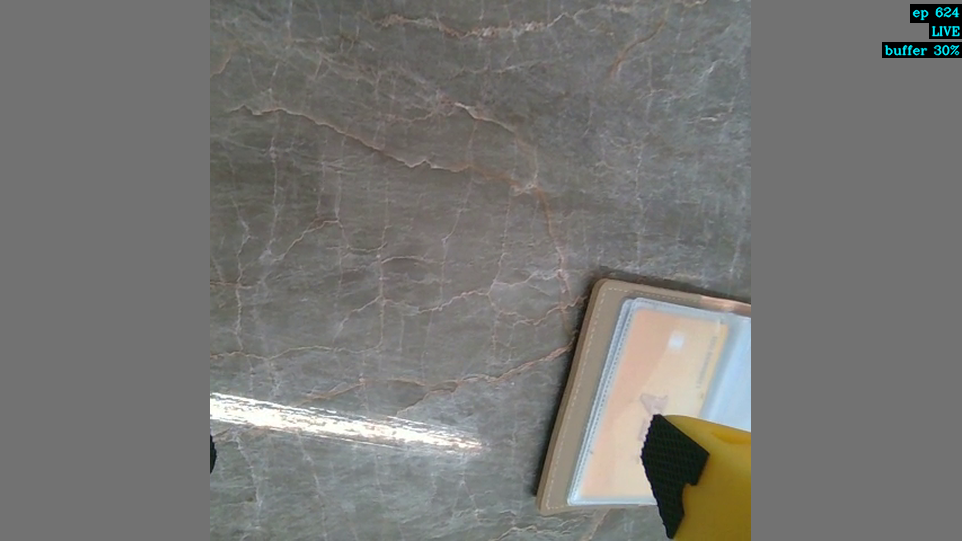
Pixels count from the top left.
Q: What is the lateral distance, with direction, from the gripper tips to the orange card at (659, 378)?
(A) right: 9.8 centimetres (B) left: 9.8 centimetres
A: A
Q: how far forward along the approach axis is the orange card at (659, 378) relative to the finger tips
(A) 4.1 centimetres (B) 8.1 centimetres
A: B
